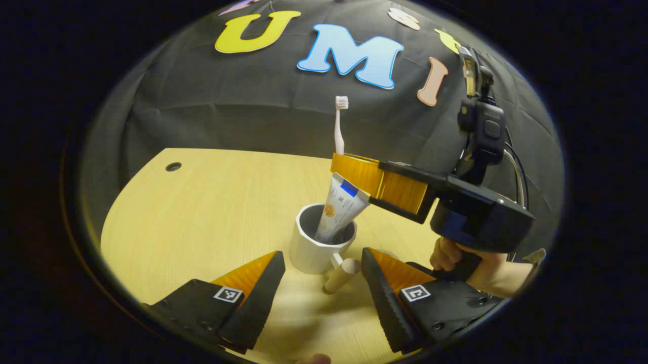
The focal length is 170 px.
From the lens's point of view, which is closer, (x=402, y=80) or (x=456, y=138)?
(x=402, y=80)

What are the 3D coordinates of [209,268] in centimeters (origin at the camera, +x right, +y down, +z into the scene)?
(-17.2, 14.0, 16.7)

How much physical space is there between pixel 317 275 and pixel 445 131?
0.84 meters

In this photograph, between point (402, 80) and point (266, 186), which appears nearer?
point (266, 186)

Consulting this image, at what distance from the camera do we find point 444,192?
89 mm

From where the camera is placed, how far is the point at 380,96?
512 mm

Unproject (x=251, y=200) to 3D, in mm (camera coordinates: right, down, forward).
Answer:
(-155, 34, 323)

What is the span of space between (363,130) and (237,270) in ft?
2.11

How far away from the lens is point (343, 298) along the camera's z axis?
0.624ft

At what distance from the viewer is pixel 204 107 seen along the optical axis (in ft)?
1.42

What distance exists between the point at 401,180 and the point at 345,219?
0.08 meters

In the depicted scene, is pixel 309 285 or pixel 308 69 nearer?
pixel 309 285

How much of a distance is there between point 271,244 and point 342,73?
0.62m

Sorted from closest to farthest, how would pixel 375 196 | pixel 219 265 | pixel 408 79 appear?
pixel 375 196, pixel 219 265, pixel 408 79

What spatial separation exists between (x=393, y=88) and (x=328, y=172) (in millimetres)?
472

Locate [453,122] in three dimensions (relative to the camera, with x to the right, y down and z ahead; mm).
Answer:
(629, -353, 537)

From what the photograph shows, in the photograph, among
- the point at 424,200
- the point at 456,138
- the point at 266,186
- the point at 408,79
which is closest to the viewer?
the point at 424,200

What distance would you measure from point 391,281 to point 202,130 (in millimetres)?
763

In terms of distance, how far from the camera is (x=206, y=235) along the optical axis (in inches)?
8.39

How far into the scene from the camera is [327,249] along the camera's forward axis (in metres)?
0.17

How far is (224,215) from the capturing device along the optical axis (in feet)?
0.87

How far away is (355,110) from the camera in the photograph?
1.783ft

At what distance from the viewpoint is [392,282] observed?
8.2cm
